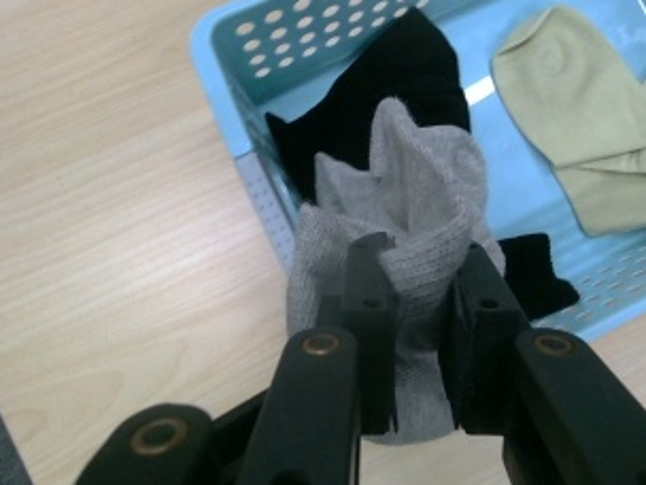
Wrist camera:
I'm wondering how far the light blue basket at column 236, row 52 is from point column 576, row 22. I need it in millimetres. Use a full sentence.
A straight line from point column 576, row 22 to the light blue basket at column 236, row 52 would be 214 mm long.
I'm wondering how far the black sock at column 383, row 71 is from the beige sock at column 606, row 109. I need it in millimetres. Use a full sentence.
A straight line from the beige sock at column 606, row 109 to the black sock at column 383, row 71 would be 144 mm long.
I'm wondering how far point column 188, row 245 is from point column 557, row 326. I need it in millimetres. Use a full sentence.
A straight line from point column 557, row 326 to point column 188, row 245 would be 215 mm long.
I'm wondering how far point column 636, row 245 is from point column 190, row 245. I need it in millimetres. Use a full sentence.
A straight line from point column 190, row 245 to point column 636, row 245 would be 281 mm long.
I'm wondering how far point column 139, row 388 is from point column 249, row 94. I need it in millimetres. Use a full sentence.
A straight line from point column 249, row 94 to point column 139, row 388 would be 188 mm long.
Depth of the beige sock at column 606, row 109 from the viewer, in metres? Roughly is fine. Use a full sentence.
Relative to the camera, the beige sock at column 606, row 109 sits at a depth of 0.27 m.
